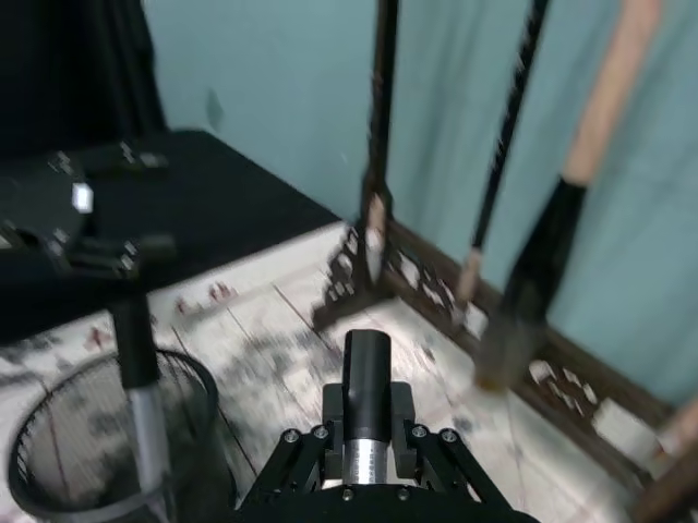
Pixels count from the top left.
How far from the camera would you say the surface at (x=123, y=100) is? 77.2 centimeters.
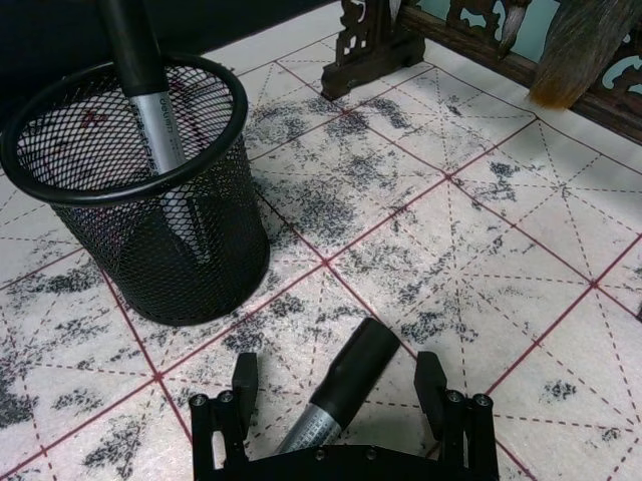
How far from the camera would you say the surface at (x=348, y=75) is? 30.2 centimeters.
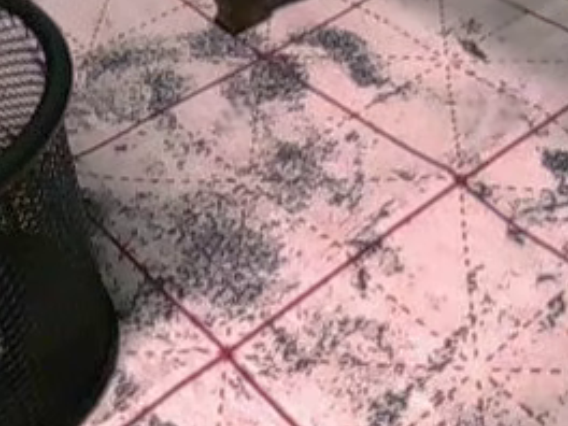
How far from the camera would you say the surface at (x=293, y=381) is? 23.4 centimeters.
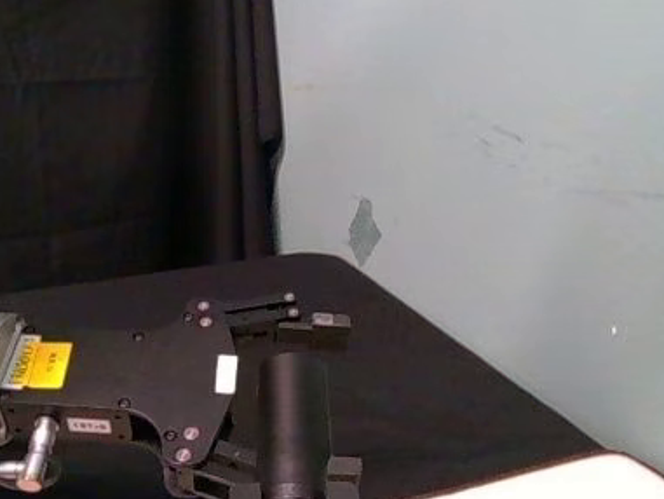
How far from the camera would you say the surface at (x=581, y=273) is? 48.2 centimeters.
